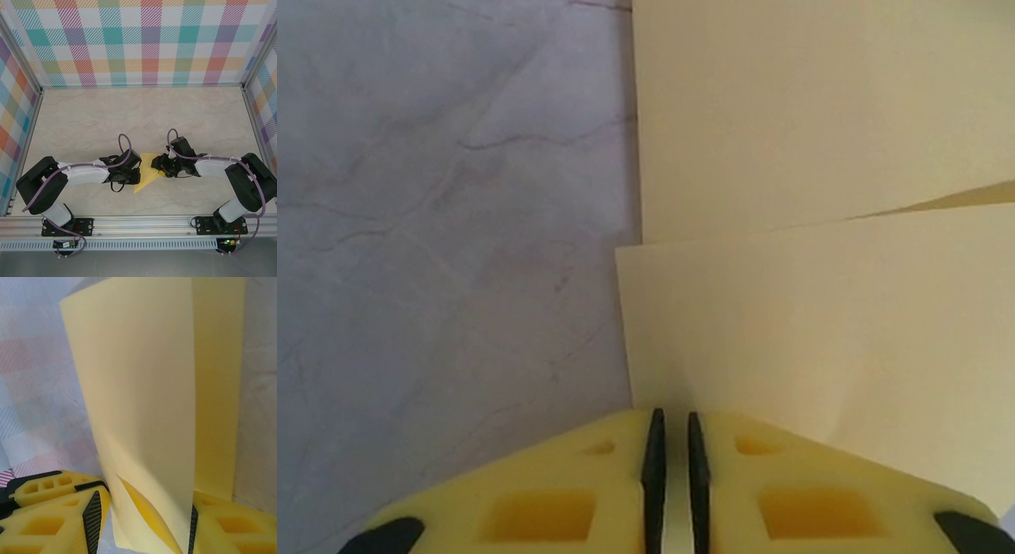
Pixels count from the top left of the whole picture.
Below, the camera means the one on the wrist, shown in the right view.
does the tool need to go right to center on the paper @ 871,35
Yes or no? yes
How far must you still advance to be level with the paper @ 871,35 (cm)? The paper @ 871,35: 2.6 cm.
